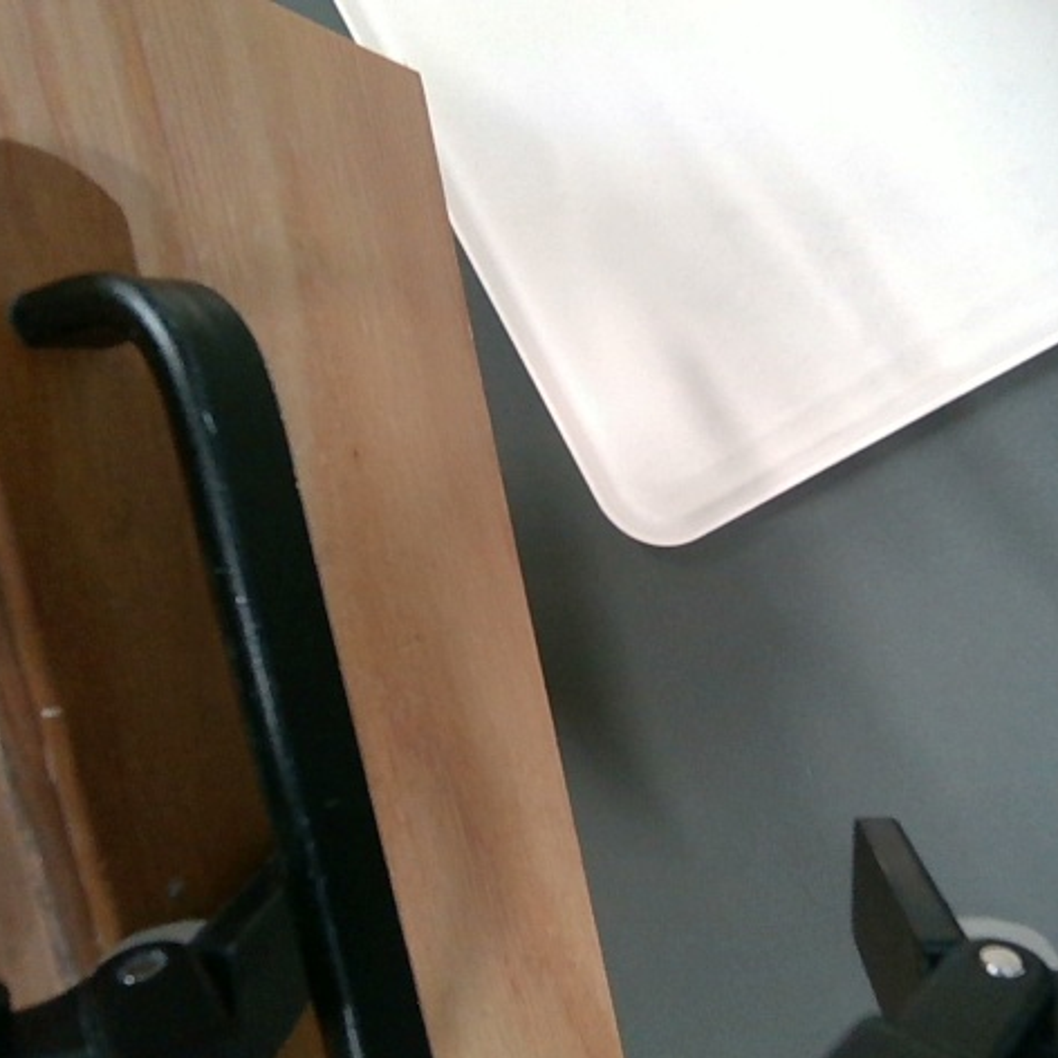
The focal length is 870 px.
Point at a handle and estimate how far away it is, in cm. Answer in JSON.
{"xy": [198, 346], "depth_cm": 10.9}
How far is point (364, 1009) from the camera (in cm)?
11.4
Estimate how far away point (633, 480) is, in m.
0.377
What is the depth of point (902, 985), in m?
0.108
